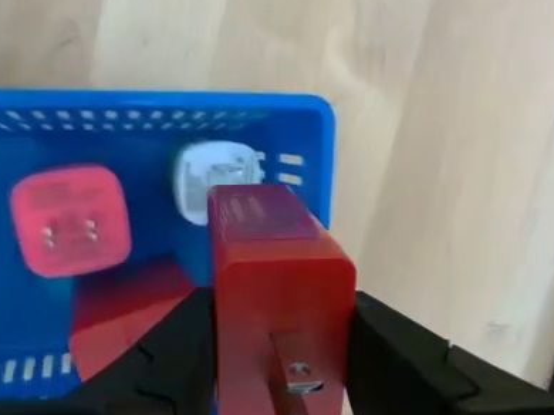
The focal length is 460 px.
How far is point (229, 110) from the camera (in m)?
0.14
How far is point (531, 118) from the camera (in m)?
0.24
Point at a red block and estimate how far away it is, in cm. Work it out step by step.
Position in the image: (274, 310)
Endpoints: (214, 318), (352, 312)
Apparent size = sqrt((352 - 214)^2 + (318 - 312)^2) = 138 px
Physical size ≈ 2.7 cm
Distance = focal length * physical size / apparent size = 460 * 2.7 / 138 = 9.0 cm
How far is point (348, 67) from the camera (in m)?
0.20
